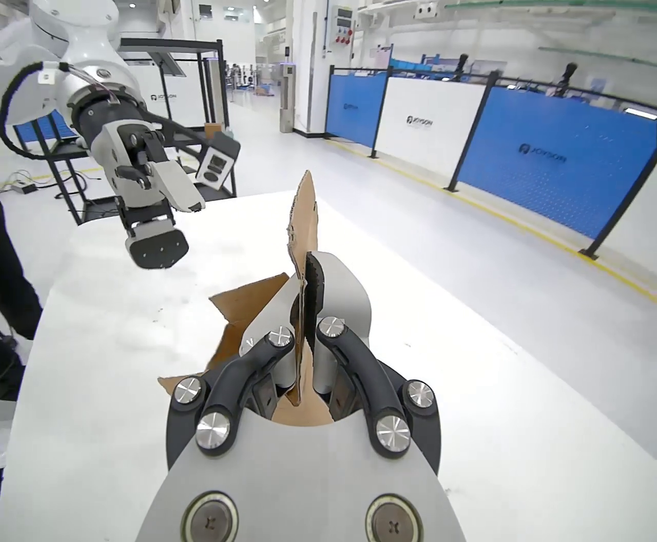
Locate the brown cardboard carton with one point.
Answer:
[302,216]

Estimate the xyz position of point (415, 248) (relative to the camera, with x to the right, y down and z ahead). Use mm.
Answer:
(736, -106, 1755)

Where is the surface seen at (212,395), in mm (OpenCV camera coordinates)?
(-26, 35, 66)

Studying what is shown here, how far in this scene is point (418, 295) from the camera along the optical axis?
0.409m

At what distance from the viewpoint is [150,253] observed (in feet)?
0.845

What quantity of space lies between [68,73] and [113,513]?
365mm

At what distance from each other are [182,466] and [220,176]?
0.997 feet

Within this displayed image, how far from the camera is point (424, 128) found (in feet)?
8.750

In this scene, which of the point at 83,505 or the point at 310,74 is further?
the point at 310,74

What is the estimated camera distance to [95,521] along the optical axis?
6.98 inches

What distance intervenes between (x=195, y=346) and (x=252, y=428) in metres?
0.292

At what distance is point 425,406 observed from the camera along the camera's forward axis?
65 millimetres

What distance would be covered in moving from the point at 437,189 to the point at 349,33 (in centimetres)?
241.8

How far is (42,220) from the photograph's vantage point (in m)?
1.664

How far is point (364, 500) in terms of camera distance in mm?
49

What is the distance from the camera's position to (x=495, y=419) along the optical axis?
25.9 centimetres

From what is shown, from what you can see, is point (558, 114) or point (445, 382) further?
point (558, 114)

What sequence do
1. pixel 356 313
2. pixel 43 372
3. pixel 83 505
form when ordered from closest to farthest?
1. pixel 356 313
2. pixel 83 505
3. pixel 43 372
